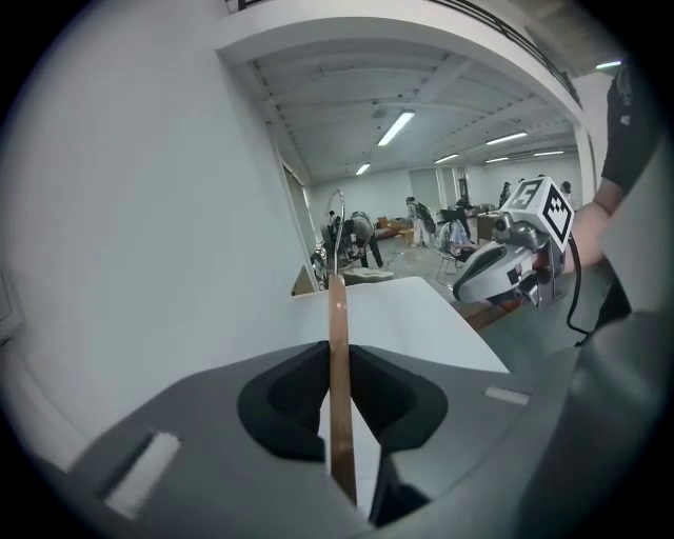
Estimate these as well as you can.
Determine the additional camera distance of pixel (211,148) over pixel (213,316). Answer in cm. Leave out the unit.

8.2

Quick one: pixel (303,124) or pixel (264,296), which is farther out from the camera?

pixel (303,124)

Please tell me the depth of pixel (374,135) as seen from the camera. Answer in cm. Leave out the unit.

291.9

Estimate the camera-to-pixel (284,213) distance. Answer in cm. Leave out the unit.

153.3

